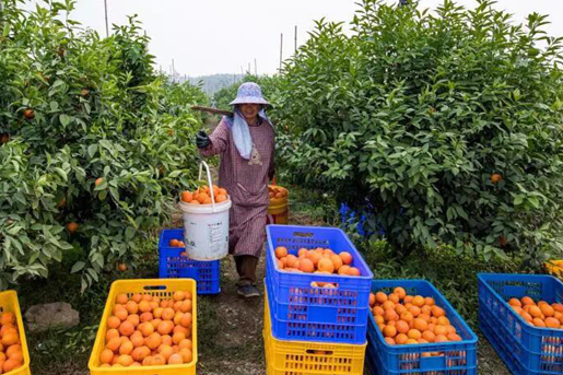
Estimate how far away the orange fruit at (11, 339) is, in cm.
226.6
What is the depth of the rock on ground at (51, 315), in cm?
294.1
